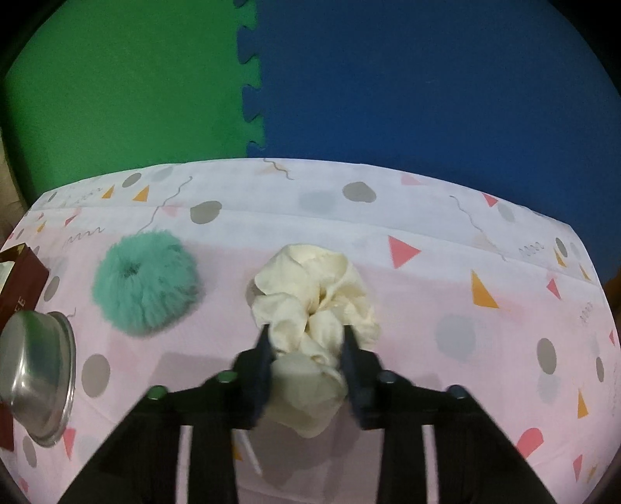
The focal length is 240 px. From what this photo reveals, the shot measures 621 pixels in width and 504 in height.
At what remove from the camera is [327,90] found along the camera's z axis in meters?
0.195

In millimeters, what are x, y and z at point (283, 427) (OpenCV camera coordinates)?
(-11, 78, 98)

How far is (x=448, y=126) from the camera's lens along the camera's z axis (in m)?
0.191

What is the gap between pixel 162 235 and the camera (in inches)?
5.58

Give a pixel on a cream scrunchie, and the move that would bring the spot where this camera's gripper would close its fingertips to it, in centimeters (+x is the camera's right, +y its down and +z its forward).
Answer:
(311, 295), offset (0.1, -2.3, -1.2)

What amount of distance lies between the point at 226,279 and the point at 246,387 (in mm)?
90

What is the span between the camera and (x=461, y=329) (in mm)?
128

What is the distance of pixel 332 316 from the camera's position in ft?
0.363

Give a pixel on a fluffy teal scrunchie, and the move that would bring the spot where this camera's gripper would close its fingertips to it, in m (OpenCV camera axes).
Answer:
(146, 281), offset (-0.096, -0.028, -0.011)

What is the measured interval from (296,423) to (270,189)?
0.617ft

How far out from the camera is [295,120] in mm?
226

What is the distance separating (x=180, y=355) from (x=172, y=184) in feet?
0.647

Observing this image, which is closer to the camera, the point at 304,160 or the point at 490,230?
the point at 490,230

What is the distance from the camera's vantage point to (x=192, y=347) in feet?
0.399

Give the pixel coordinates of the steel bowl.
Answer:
(39,372)

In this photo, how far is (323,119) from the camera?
8.66 inches

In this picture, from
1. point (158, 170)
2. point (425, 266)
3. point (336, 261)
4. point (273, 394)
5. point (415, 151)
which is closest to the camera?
point (273, 394)

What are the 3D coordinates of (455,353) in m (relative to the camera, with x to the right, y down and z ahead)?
(0.091, 0.053, 0.118)

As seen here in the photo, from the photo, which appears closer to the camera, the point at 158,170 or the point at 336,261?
the point at 336,261

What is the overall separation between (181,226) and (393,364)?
0.626 feet
